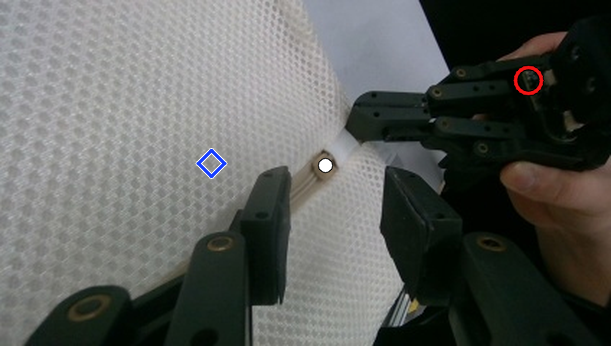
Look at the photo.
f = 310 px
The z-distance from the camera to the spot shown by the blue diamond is 11 cm.
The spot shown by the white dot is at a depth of 16 cm.
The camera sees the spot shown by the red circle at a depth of 17 cm.
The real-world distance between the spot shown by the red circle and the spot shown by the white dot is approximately 12 cm.
